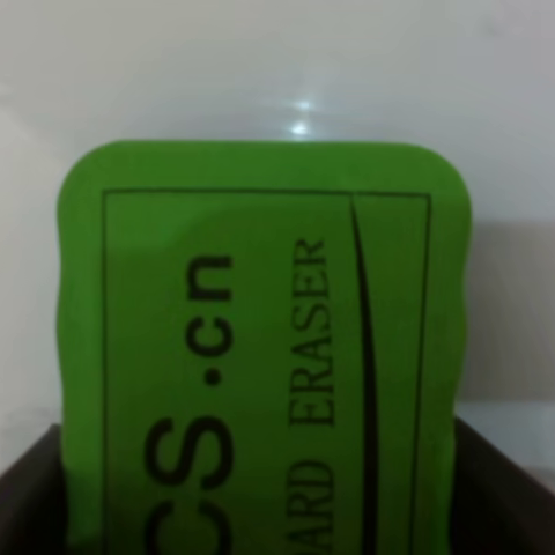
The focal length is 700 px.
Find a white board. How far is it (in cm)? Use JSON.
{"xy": [212, 71], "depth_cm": 11.7}
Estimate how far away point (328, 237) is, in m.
0.085
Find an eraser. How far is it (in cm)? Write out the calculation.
Position in the image: (264, 348)
Edge pixels: (58, 348), (464, 348)
Span in pixels = 464 − 58 = 406 px
Physical span ≈ 5.1 cm
Depth = focal length × physical span / span in pixels = 700 × 5.1 / 406 = 8.8 cm
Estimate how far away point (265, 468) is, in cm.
8.9
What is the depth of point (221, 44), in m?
0.115
